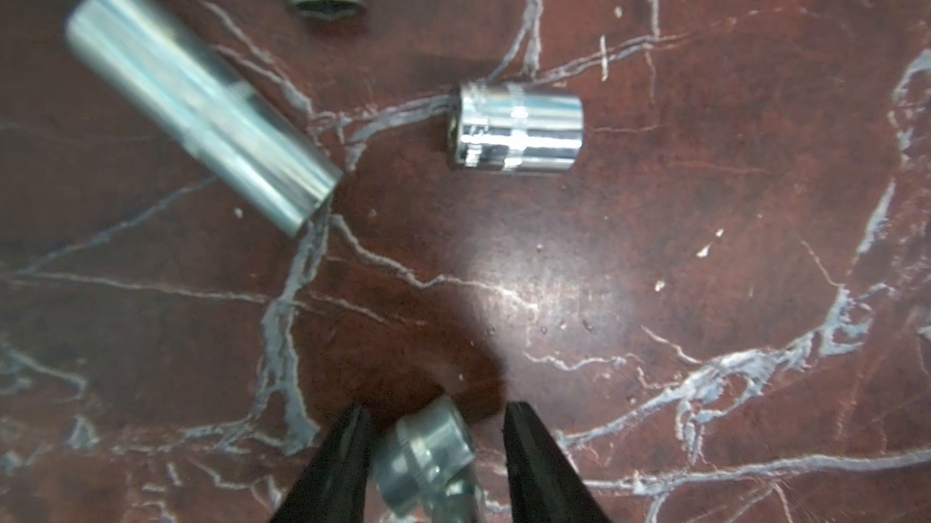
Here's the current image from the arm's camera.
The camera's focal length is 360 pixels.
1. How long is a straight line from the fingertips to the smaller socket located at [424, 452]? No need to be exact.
About 0.01 meters.
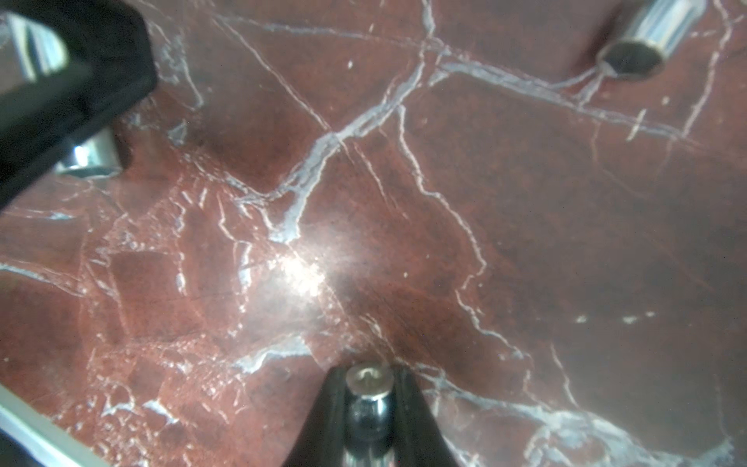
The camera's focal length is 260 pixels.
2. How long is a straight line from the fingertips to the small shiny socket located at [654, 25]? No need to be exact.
About 0.13 meters.
